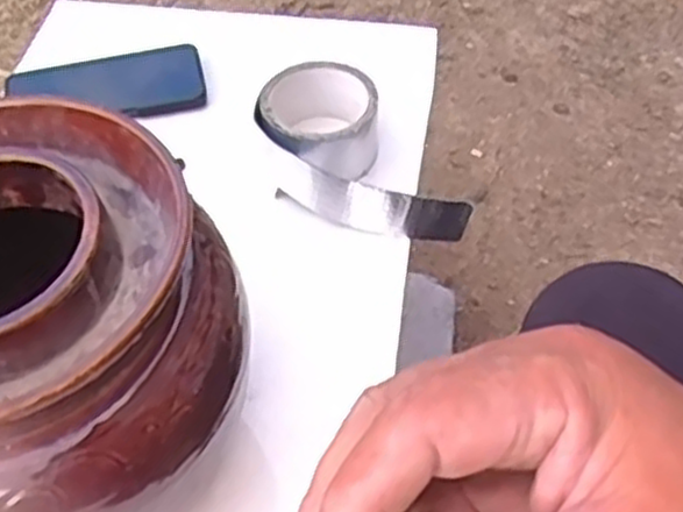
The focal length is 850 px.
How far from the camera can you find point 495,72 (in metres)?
1.297

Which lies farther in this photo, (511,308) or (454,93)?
(454,93)

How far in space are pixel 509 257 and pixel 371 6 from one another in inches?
22.41

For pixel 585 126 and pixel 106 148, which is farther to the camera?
pixel 585 126

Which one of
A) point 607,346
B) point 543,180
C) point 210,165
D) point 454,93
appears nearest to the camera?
point 607,346

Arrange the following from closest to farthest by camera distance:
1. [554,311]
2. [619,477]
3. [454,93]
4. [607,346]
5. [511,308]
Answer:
[619,477] < [607,346] < [554,311] < [511,308] < [454,93]

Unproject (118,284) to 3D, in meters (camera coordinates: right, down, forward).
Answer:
(-0.100, 0.013, 0.383)

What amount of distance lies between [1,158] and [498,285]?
0.727 m

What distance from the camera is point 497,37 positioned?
1357 mm

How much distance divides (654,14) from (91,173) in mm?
1203

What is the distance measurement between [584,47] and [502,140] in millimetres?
261

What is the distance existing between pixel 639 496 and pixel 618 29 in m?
1.301

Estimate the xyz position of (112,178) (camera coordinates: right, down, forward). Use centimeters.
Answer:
(-11.4, -3.8, 42.4)

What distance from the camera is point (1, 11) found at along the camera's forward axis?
4.671 ft

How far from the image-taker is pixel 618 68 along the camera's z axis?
1298 millimetres

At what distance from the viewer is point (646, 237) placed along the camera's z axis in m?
1.071

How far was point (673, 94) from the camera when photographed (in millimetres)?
1261

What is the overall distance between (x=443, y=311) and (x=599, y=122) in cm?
43.9

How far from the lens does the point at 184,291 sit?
0.400m

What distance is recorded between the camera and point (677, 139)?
120.3 centimetres

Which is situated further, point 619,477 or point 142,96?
point 142,96

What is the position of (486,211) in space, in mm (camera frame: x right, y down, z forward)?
(188, -58, 1101)

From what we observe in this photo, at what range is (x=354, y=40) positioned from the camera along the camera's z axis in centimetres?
76.5
